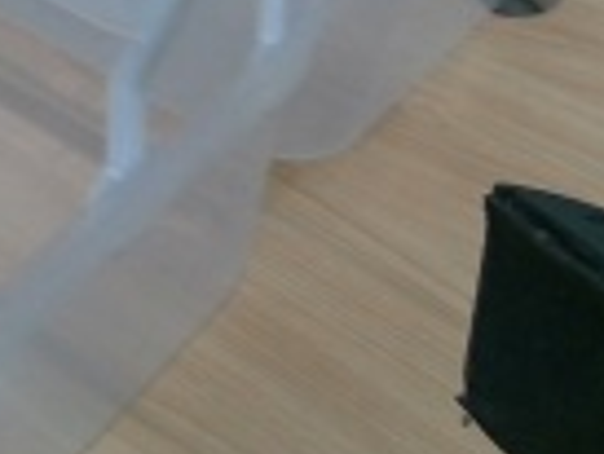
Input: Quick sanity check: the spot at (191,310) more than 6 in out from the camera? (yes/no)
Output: Yes
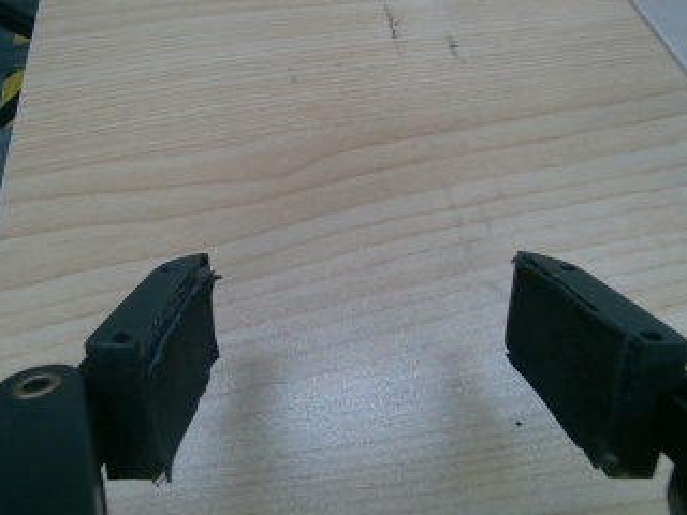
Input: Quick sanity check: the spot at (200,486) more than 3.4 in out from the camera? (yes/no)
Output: Yes
